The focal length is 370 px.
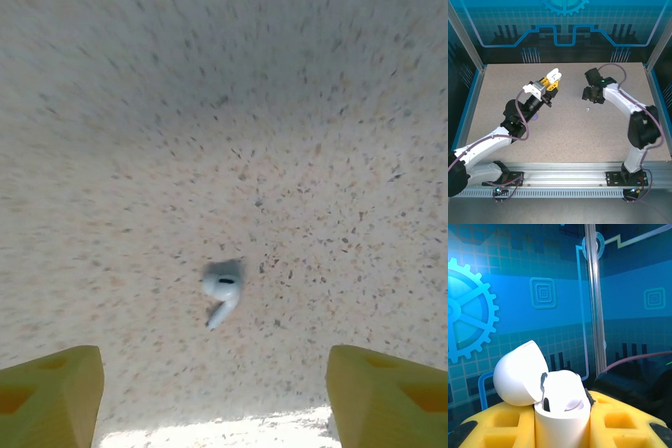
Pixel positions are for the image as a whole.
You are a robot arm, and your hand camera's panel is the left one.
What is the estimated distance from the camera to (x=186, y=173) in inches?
8.22

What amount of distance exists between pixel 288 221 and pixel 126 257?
96mm

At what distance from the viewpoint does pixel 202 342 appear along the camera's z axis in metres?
0.211

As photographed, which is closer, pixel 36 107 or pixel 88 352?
pixel 88 352

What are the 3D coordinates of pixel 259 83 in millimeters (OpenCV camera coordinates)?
(19, -78, 204)

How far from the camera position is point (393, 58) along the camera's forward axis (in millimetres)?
196

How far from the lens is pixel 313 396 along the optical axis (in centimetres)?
20.5

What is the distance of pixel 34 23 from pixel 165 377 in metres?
0.227

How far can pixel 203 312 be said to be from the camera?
0.210m

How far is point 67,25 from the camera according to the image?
213mm

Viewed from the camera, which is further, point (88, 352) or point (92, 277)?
point (92, 277)

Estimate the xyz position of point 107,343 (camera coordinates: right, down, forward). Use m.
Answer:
(-0.071, 0.072, 0.216)

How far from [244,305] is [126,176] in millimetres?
101

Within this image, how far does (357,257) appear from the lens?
0.201m

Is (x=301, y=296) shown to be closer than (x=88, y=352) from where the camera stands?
No

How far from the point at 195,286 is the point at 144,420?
0.088 m

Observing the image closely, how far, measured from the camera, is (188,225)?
0.210 metres

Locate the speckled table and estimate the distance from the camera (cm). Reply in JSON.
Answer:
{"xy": [95, 168], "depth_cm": 21.4}
